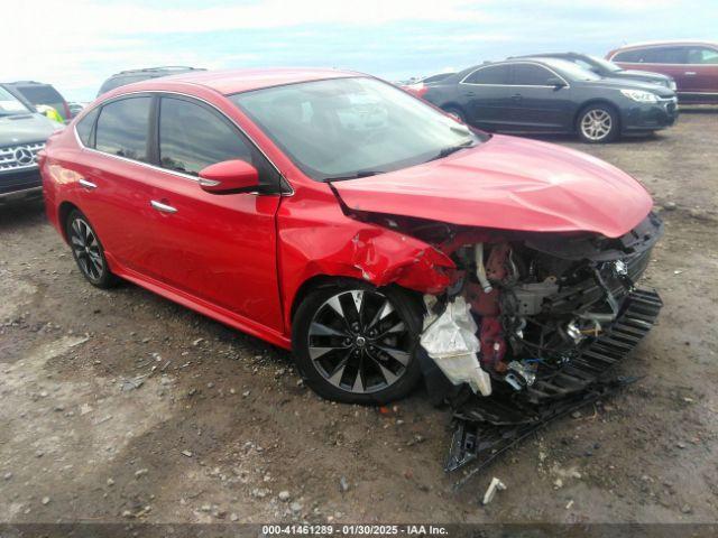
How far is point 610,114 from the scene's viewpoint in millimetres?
9711

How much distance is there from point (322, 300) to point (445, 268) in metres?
0.68

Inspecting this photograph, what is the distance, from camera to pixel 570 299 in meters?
2.63

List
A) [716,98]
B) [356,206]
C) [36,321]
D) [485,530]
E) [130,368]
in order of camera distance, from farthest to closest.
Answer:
[716,98], [36,321], [130,368], [356,206], [485,530]

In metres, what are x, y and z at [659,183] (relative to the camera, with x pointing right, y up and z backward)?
(3.59, 1.03, -6.91)

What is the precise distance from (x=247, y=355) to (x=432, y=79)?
11018 millimetres

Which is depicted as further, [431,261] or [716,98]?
[716,98]

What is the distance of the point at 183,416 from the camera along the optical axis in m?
3.13

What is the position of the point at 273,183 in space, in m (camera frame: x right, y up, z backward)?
(-0.44, 0.44, -2.97)

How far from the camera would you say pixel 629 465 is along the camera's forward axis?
2.52 m

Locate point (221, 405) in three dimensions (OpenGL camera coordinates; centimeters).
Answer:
(-76, -75, -320)

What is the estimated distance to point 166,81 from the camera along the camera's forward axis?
3.89 m

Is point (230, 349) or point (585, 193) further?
point (230, 349)

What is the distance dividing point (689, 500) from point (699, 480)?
0.15 meters

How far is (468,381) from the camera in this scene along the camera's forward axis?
8.77 feet

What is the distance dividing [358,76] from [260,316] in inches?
74.1

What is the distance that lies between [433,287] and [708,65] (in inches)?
541

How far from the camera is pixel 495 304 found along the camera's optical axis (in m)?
2.67

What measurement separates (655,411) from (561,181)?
4.02ft

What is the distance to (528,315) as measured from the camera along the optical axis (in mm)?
2619

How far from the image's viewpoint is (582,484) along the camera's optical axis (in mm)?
2441

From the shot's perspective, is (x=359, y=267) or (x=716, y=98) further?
(x=716, y=98)

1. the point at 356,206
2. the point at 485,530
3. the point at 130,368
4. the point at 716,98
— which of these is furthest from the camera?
the point at 716,98
